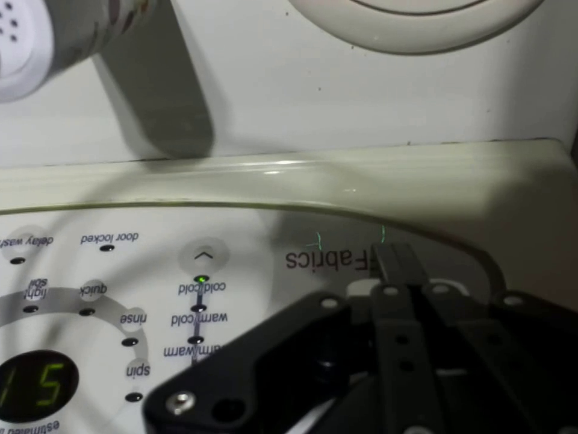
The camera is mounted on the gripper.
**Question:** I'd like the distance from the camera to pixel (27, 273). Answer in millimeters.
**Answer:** 190 mm

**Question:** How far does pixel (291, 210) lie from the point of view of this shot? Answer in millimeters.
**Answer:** 193 mm

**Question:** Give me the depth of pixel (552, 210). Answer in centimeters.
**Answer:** 18.0 cm

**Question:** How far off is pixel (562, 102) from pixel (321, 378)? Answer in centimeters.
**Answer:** 16.9 cm

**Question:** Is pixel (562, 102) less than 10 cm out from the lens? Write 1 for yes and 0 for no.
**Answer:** 0

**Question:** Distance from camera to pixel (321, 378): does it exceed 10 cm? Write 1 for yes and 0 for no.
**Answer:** 1

